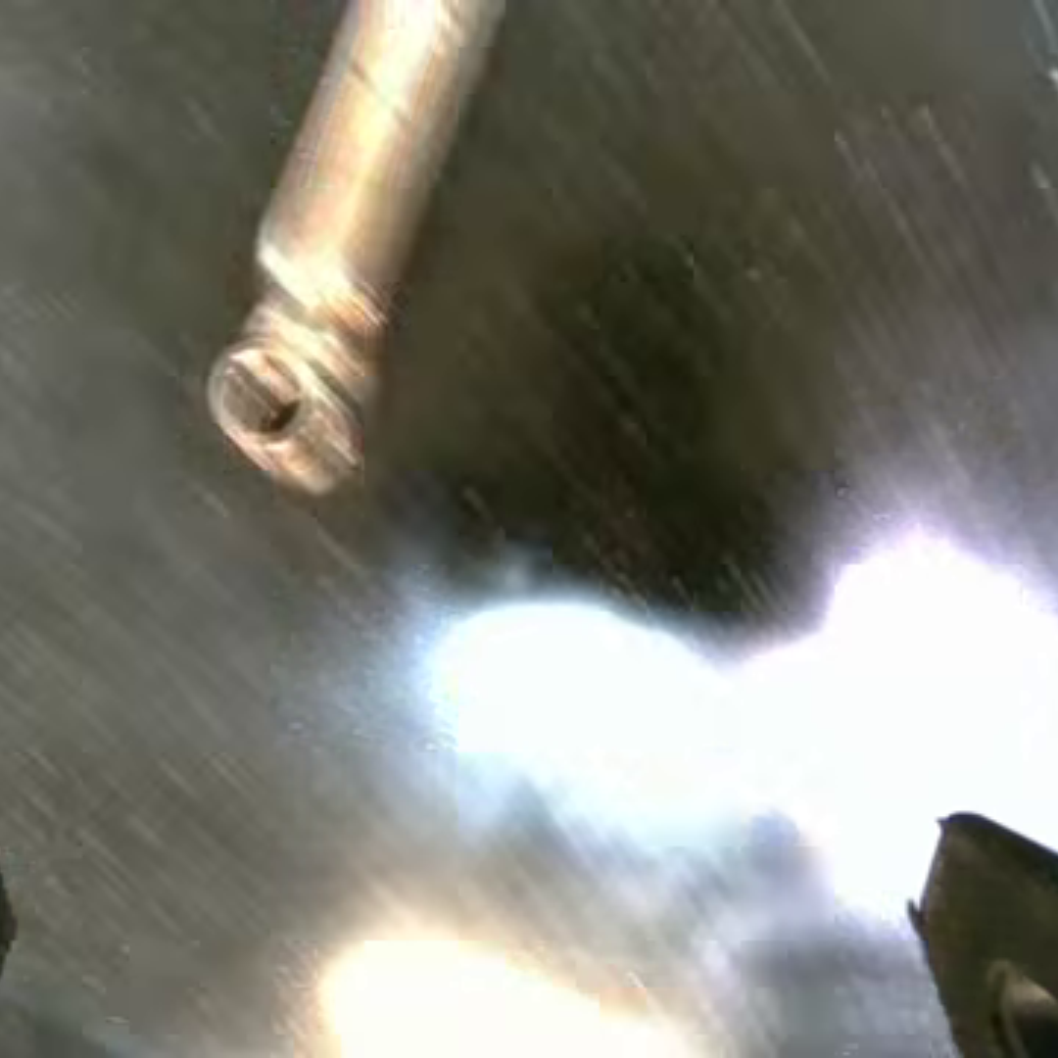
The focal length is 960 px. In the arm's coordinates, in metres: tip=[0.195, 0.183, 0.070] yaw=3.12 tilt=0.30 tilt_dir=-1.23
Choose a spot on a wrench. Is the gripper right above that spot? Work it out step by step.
Wrench: at (292, 380)
Spot straight below the gripper: (518, 639)
Error right in the image ≈ -0.042 m
Error up in the image ≈ 0.047 m
Image right, in the arm's axes = (cos(yaw), sin(yaw)) = (cos(3.12), sin(3.12)) = (-1.000, 0.022)
Image up, in the arm's axes = (-sin(yaw), cos(yaw)) = (-0.022, -1.000)
Move = error right × image right + error up × image up = -0.042 × (-1.000, 0.022) + 0.047 × (-0.022, -1.000) = (0.041, -0.048) m
Target = tip + move = (0.195, 0.183) + (0.041, -0.048) = (0.236, 0.135) m
Distance to move = √(0.041² + (-0.048)²) = 0.063 m
Lined up (within 0.02 m)? 0.063 ≥ 0.02, so no
